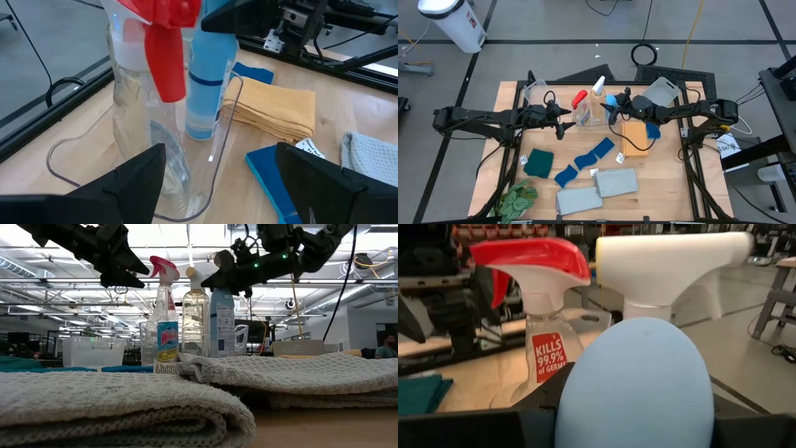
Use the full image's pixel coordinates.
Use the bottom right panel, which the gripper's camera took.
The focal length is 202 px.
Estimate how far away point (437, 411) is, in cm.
35.6
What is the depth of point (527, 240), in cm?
14.8
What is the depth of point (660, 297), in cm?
11.9
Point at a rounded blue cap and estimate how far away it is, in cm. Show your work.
Pixel: (584, 404)
Endpoints: (566, 382), (711, 382)
Size in the image = 711 - 566 = 145 px
Real size: about 5.3 cm
Depth = focal length * real size / size in the image = 202 * 5.3 / 145 = 7.4 cm
